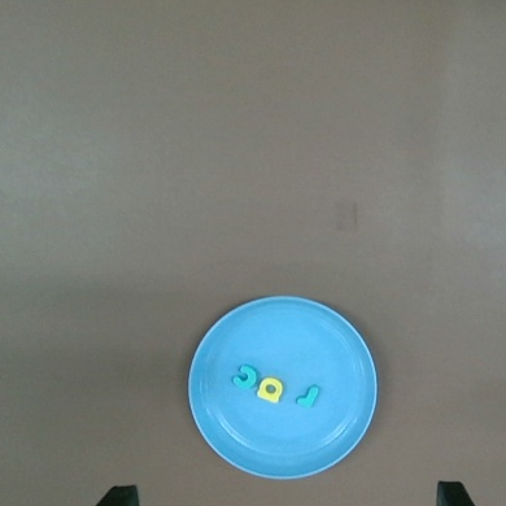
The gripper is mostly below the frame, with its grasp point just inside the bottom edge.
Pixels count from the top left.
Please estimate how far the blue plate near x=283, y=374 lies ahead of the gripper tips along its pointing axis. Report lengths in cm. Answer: 38.3 cm
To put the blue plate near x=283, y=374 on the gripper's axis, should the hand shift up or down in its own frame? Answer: down
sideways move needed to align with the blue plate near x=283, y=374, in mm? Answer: left: 34 mm
